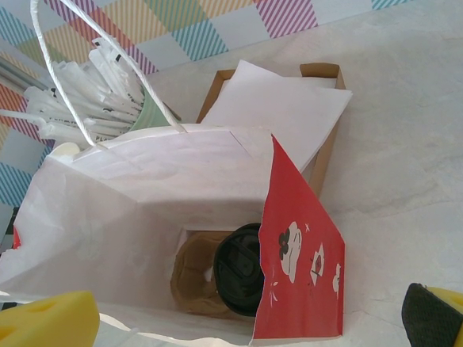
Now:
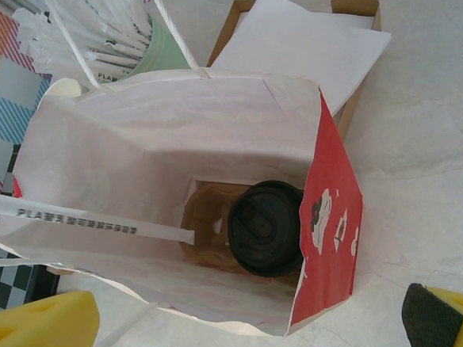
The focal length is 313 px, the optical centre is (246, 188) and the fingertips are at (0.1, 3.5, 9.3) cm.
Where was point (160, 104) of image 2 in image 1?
[148, 157]
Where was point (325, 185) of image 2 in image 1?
[291, 218]
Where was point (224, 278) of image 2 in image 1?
[214, 323]
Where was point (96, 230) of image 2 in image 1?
[88, 277]
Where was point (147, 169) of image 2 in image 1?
[138, 220]
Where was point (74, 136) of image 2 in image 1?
[71, 190]
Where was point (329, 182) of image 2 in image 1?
[295, 216]
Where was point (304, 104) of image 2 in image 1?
[266, 150]
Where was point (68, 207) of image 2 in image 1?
[63, 256]
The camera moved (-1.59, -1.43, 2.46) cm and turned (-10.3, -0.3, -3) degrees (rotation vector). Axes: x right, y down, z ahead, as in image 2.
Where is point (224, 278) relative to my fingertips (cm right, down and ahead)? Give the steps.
Same point in image 1: (214, 323)
Lens distortion: small
With the camera's turn undone = (214, 323) rotated by (10.3, 0.3, 3) degrees = (212, 259)
Disparity in y = 259 - 278 = -19 px
Pixels from centre = 259 - 188 = 71 px
Depth = (focal length * move down - pixels from centre * move ahead) / disparity = (313 * (-1.43) - 71 * 2.46) / (-19) = (-447.59 - 174.66) / (-19) = -622.25 / (-19) = 32.8 cm
Right of the camera = (x - centre x) * depth / focal length = (224 - 246) * 32.8 / 313 = -2.3 cm
Down from the camera = (y - centre y) * depth / focal length = (278 - 188) * 32.8 / 313 = 9.4 cm
Offset = (right, down, depth) - fingertips = (-2.3, 9.4, 32.8) - (0.1, 3.5, 9.3) = (-2.4, 5.9, 23.5) cm
Between the fingers? no
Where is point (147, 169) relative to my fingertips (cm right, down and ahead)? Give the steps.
Same point in image 1: (138, 220)
Lens distortion: small
With the camera's turn undone = (138, 220) rotated by (10.3, 0.3, 3) degrees = (140, 158)
Disparity in y = 158 - 169 = -11 px
Pixels from centre = 158 - 188 = -30 px
Depth = (focal length * move down - pixels from centre * move ahead) / disparity = (313 * (-1.43) - (-30) * 2.46) / (-11) = (-447.59 - (-73.8)) / (-11) = -373.79 / (-11) = 34.0 cm
Right of the camera: about -10.9 cm
Down from the camera: about -2.0 cm
Offset = (right, down, depth) - fingertips = (-10.9, -2.0, 34.0) - (0.1, 3.5, 9.3) = (-11.0, -5.5, 24.7) cm
Between the fingers? no
